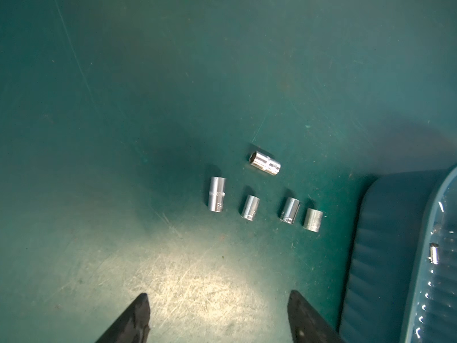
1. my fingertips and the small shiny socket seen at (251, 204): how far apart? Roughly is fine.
7 centimetres
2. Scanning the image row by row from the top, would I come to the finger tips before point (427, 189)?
no
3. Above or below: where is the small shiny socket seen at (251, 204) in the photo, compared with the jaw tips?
above
